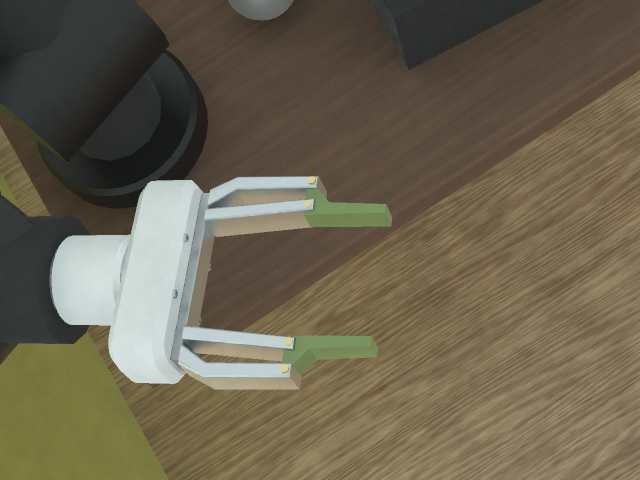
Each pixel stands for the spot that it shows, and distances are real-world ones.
[request] how far is it the spot at <385, 379> to the spot at <198, 55>
[reply] approximately 0.711 m
[request] Is it the spot at <35, 316> or the spot at <198, 55> that's closer to the camera?
[reply] the spot at <35, 316>
[request] When you look at this picture and think about how far things are from the camera, which would you say is nearer, the spot at <385, 379> or the spot at <166, 142>?
[reply] the spot at <166, 142>
[request] State how much farther from the camera the spot at <26, 190> is than the spot at <207, 90>.
[reply] approximately 0.808 m
[request] How far is the spot at <95, 167> from where the picture was taken?
[reply] approximately 0.878 m
[request] Estimate the true distance between the spot at <95, 167> and the spot at <26, 190>.
[reply] approximately 0.888 m
